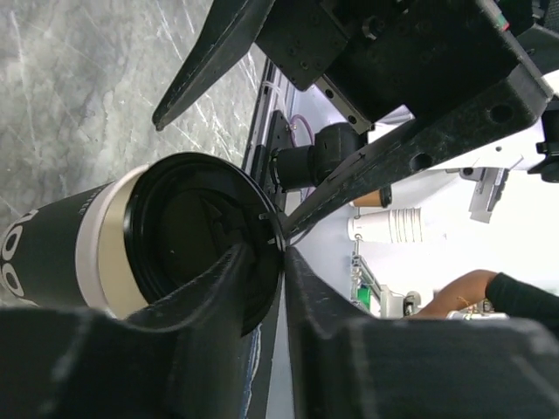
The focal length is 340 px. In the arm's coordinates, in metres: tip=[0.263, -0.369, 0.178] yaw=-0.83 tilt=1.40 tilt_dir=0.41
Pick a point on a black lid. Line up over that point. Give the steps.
Black lid: pixel (195, 205)
Going straight down, the gripper lands at: (249, 253)
Offset right in the image ≈ -0.011 m
Offset up in the image ≈ 0.024 m
Image right, in the arm's axes = (cos(yaw), sin(yaw)) = (cos(-0.83), sin(-0.83)) = (0.675, -0.738)
Image up, in the arm's axes = (-sin(yaw), cos(yaw)) = (0.738, 0.675)
Move = offset right * image right + offset up * image up = -0.011 * (0.675, -0.738) + 0.024 * (0.738, 0.675) = (0.010, 0.024) m
New position = tip + move = (0.263, -0.369) + (0.010, 0.024) = (0.273, -0.345) m
Length of the move = sqrt(0.010^2 + 0.024^2) = 0.026 m
Lined up before the move (within 0.02 m)? 0.026 >= 0.02, so no
